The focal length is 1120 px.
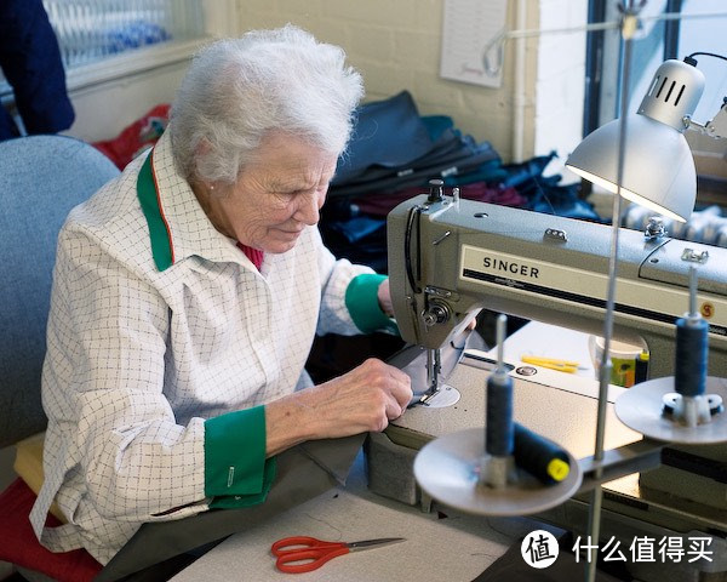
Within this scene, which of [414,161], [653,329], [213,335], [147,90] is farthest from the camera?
[147,90]

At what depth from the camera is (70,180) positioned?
6.89 ft

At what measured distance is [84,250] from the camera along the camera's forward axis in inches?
66.1

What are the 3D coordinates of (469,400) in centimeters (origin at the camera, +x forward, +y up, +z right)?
(171, -17, 16)

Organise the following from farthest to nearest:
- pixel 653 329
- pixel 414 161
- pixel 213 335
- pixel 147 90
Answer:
pixel 147 90
pixel 414 161
pixel 213 335
pixel 653 329

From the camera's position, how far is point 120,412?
157 cm

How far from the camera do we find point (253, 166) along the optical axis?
64.9 inches

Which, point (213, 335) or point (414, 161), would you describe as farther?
point (414, 161)

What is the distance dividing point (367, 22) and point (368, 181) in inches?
28.2

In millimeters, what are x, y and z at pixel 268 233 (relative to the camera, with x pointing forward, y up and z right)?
(1755, 90, -149)

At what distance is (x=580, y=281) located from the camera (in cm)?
153

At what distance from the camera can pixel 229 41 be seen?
1.70 metres

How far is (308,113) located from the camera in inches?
63.5

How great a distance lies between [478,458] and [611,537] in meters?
0.54

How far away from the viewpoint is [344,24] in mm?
3203

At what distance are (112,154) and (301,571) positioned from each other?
1.93 metres

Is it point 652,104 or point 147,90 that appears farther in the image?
point 147,90

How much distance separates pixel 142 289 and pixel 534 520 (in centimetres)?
66

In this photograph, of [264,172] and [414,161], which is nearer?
[264,172]

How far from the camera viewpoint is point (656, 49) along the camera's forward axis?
2.90 metres

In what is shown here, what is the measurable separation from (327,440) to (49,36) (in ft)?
5.36

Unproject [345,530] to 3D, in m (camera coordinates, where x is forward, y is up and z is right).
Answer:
(1.61, -0.34, -0.03)

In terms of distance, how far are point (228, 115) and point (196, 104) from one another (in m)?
0.07
